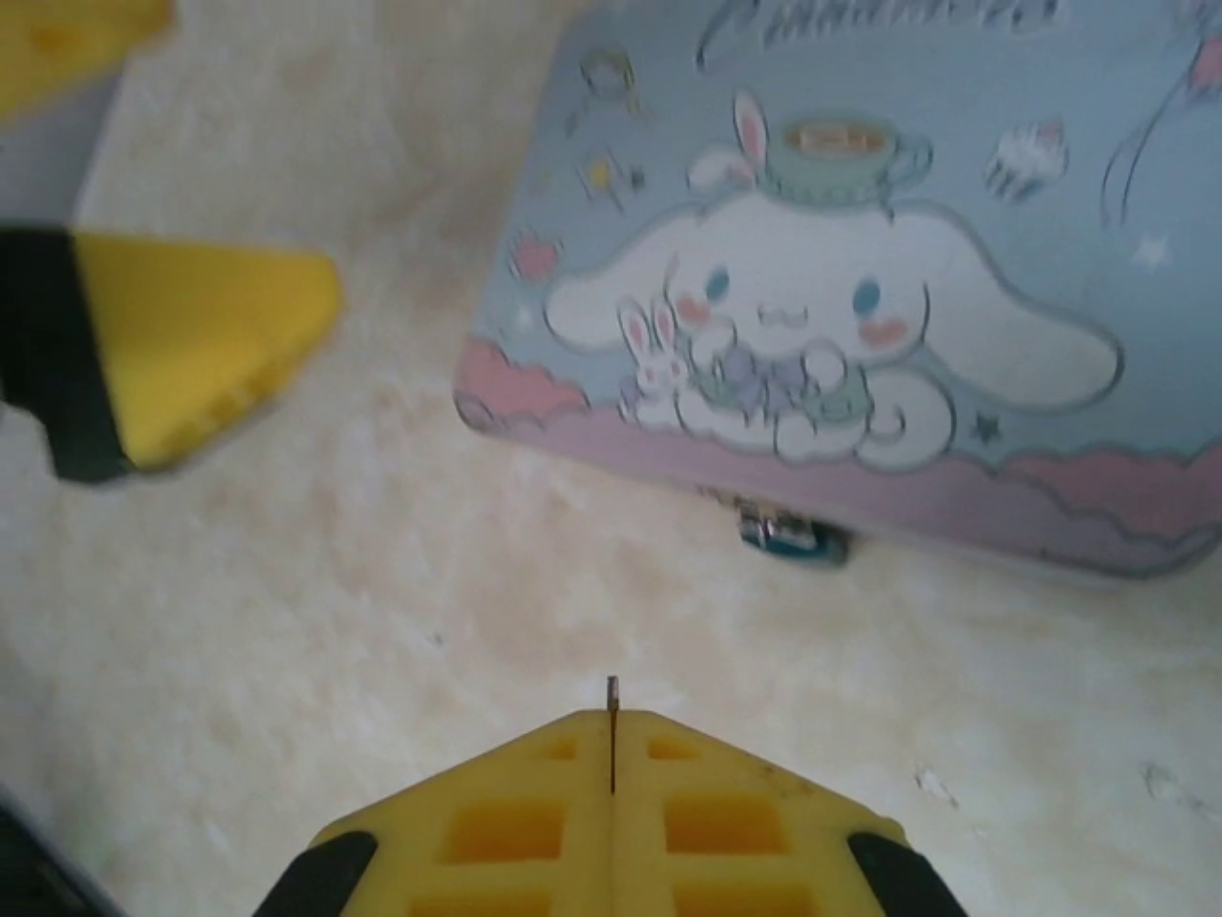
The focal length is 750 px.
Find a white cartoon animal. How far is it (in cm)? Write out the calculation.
Location: (774, 281)
Opposite edges: (549, 299), (1120, 362)
Span in pixels = √((1120 - 549)² + (362 - 299)²) = 574 px
True span ≈ 12.9 cm
Depth = focal length · true span / span in pixels = 750 · 12.9 / 574 = 16.9 cm
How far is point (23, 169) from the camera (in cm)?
54.5
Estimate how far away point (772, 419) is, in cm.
16.3
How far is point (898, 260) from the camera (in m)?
0.156
